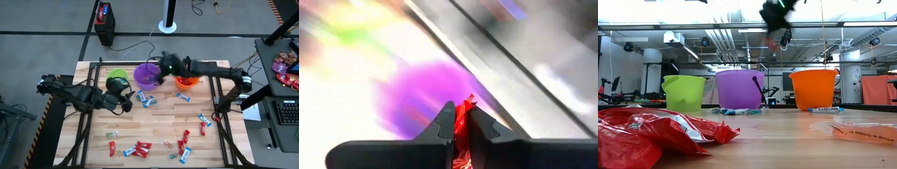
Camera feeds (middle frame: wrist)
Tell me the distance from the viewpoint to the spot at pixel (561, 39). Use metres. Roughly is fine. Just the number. 1.35
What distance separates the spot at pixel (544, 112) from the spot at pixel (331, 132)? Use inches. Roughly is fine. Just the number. 61
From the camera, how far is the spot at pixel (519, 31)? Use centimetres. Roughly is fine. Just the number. 154
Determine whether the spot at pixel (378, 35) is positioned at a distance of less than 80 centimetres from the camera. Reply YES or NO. YES
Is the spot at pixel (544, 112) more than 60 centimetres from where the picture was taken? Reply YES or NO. YES
